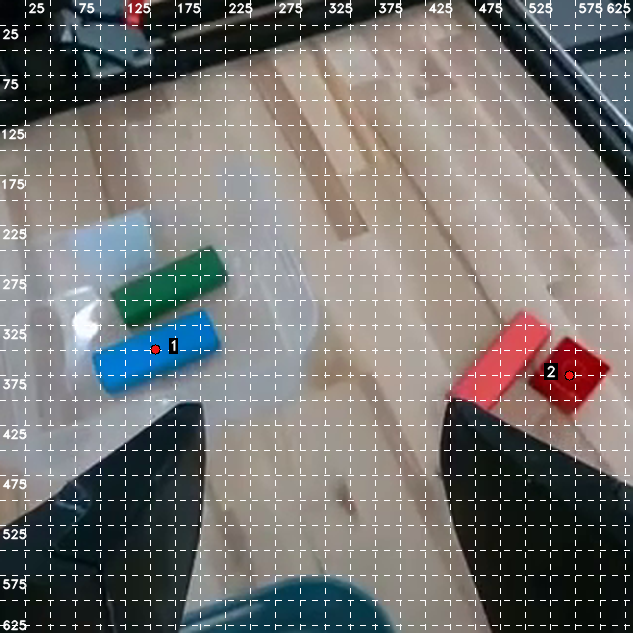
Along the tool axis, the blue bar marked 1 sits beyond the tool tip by 27 centimeters.
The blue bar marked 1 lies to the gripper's left.
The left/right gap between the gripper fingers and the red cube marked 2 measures 16 centimeters right.
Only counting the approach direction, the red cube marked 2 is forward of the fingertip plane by 24 centimeters.
